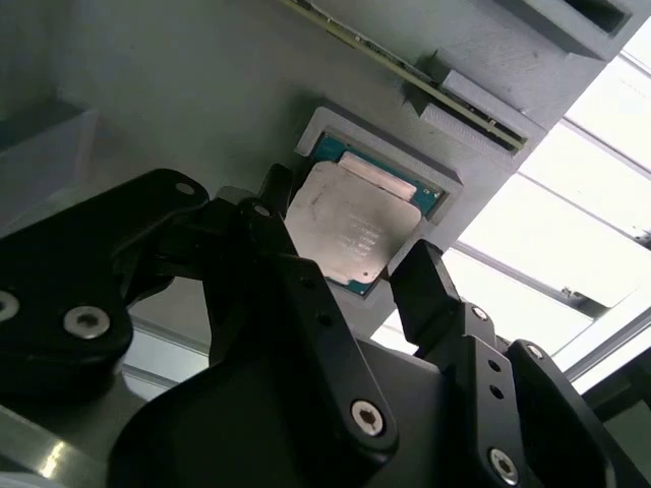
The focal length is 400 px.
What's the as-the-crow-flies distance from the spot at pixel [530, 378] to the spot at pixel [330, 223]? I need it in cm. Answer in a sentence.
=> A straight line from the spot at pixel [530, 378] to the spot at pixel [330, 223] would be 7.8 cm long.
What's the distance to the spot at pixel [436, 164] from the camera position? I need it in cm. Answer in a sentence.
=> The z-distance from the camera to the spot at pixel [436, 164] is 14.2 cm.
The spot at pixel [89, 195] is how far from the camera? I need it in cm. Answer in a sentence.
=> Looking through the camera, the spot at pixel [89, 195] is about 15.9 cm away.
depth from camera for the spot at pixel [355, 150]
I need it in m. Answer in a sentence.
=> The range from the camera to the spot at pixel [355, 150] is 0.133 m.
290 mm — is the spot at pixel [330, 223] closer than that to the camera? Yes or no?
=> yes
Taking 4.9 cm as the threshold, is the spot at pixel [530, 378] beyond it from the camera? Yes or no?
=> yes
